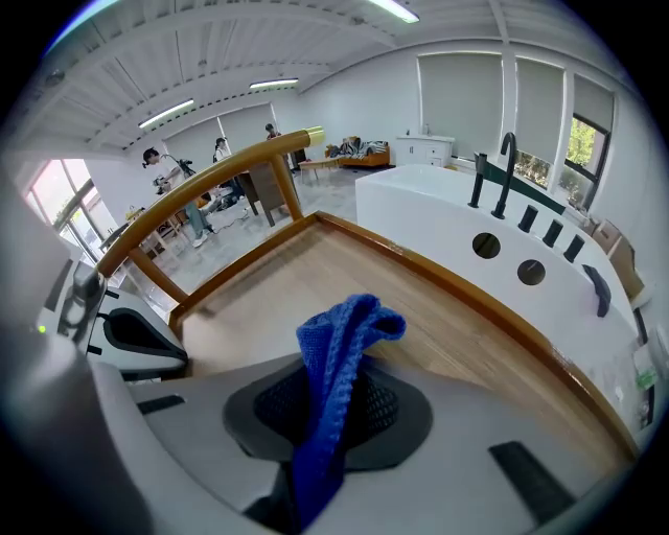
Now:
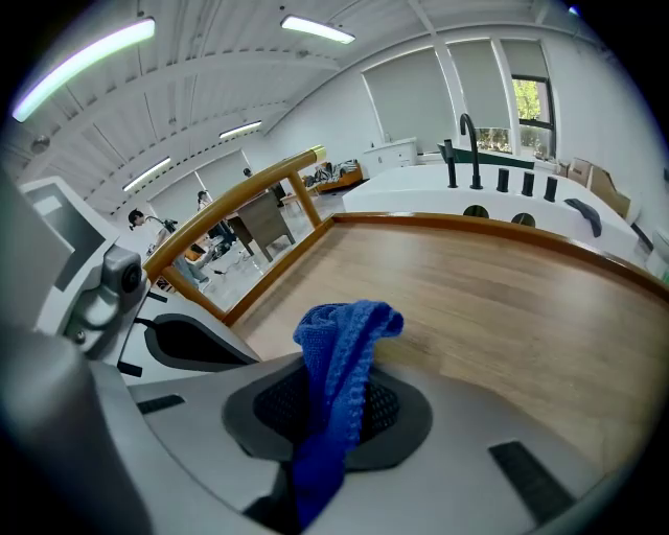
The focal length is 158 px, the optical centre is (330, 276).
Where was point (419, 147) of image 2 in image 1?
[455, 150]
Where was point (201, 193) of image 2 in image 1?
[219, 140]
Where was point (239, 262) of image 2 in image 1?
[243, 219]
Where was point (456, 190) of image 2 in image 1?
[474, 211]
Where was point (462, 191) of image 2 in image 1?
[481, 214]
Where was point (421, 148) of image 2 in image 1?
[457, 151]
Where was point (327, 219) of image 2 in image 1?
[309, 215]
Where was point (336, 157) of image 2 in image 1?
[365, 134]
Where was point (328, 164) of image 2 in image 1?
[357, 139]
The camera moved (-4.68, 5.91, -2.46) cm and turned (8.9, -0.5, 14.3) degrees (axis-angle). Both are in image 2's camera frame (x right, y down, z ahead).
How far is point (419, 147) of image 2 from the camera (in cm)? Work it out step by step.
In image 1: (455, 150)
Lens distortion: too large to triangulate
Depth ≈ 250.2 cm
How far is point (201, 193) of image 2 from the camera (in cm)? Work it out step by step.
In image 1: (219, 140)
Lens distortion: too large to triangulate
Depth ≈ 363.2 cm
